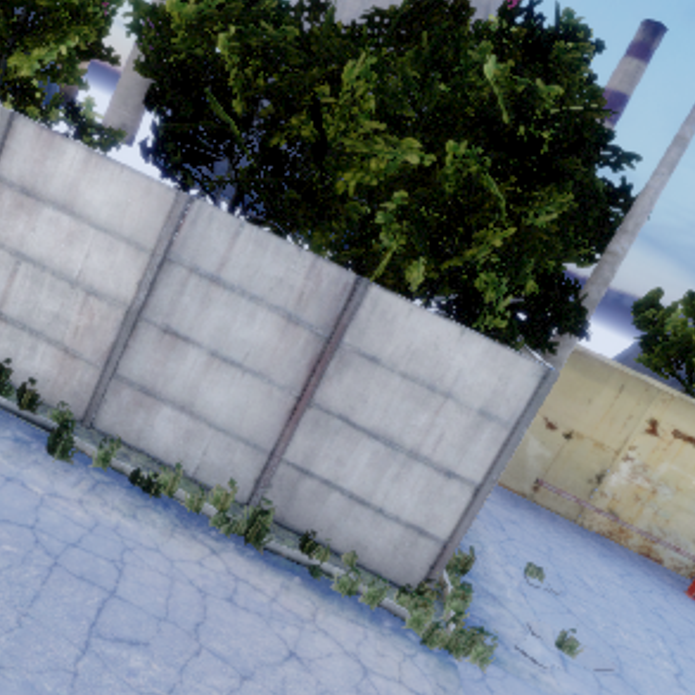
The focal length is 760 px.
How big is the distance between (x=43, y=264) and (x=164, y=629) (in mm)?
5769

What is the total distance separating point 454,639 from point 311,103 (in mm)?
9139

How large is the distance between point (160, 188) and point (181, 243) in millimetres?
817

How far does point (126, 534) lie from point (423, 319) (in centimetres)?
480

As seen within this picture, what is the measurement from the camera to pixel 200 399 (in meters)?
10.9

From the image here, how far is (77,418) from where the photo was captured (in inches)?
429

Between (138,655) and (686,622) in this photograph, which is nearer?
(138,655)

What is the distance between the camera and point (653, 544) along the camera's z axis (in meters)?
19.8

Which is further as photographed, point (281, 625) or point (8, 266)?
point (8, 266)

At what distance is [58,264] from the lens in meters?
10.6

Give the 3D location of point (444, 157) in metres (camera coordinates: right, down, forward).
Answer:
(1.58, -3.27, 13.70)

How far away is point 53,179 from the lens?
10372 millimetres

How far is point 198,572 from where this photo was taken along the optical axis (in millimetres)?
8704

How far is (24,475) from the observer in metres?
8.75

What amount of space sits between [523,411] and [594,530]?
1050cm

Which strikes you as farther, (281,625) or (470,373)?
(470,373)

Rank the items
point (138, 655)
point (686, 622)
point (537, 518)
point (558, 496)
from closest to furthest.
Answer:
point (138, 655) < point (686, 622) < point (537, 518) < point (558, 496)

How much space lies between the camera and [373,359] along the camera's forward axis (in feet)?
34.8

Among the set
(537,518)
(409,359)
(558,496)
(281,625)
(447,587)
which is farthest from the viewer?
(558,496)

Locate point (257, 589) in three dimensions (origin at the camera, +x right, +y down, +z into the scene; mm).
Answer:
(-1125, 2941, 9035)

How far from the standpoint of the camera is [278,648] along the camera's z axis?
319 inches

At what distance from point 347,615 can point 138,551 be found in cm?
282

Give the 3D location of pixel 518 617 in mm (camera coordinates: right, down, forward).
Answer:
(2578, 4246, 12250)
